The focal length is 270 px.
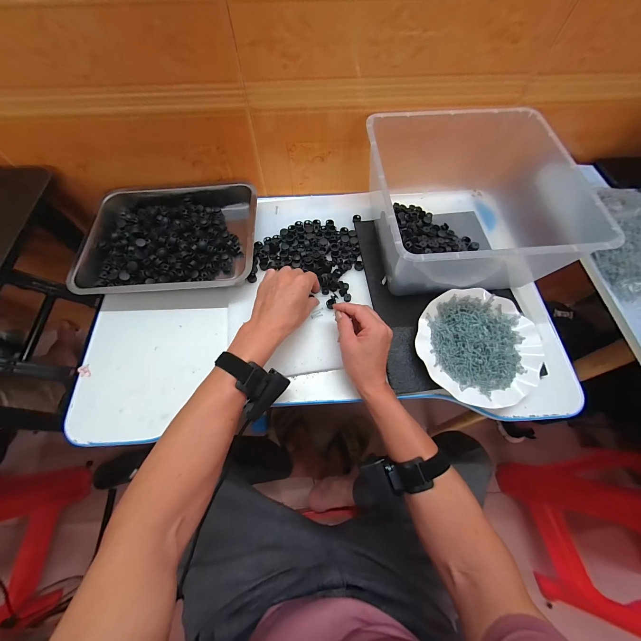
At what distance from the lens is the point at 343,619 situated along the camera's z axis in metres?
0.322

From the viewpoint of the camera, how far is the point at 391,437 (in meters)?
0.359

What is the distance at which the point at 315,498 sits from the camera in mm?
787

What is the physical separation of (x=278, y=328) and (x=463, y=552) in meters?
0.327

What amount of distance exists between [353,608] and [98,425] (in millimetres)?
432

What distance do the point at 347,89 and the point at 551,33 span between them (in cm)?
29.5

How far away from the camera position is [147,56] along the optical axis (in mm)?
376

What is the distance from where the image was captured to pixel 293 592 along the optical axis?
383mm

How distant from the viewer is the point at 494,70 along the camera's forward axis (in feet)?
1.400

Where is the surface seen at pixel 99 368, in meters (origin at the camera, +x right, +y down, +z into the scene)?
(-0.359, 0.078, 0.440)

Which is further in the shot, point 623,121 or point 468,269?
point 623,121

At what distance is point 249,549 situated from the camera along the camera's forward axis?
0.459 metres

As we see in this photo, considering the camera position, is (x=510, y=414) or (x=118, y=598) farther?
(x=510, y=414)

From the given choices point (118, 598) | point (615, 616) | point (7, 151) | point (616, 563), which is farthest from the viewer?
point (616, 563)

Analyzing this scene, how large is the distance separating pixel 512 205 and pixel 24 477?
5.494ft

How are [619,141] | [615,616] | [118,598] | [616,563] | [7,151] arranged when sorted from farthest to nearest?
1. [616,563]
2. [615,616]
3. [619,141]
4. [7,151]
5. [118,598]

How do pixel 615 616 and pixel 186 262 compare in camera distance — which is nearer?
pixel 186 262

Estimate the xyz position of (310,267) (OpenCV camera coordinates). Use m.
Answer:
(-0.017, -0.094, 0.479)

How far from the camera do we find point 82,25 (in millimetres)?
346

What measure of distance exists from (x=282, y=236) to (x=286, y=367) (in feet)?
0.852

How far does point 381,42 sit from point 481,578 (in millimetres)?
650

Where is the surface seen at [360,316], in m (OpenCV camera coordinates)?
(0.057, -0.006, 0.390)

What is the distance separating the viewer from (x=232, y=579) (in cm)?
41.3
